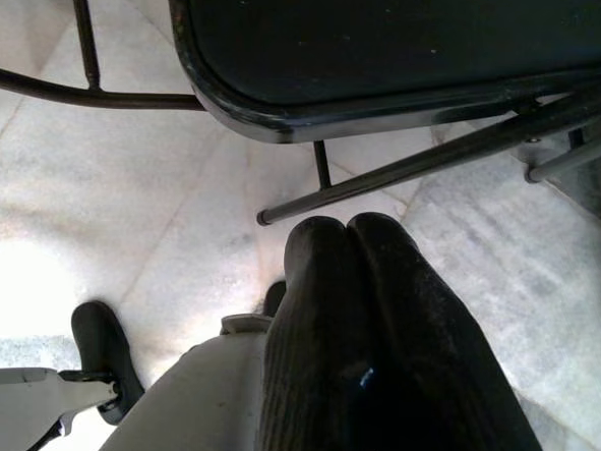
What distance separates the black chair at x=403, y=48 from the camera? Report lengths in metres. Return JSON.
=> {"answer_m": 0.221}
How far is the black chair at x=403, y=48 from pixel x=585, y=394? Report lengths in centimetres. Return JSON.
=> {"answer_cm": 68.1}
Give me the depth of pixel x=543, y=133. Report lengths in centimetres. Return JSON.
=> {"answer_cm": 26.0}
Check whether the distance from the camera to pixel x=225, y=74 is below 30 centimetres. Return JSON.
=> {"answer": true}
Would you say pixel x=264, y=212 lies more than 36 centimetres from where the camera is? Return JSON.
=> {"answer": true}
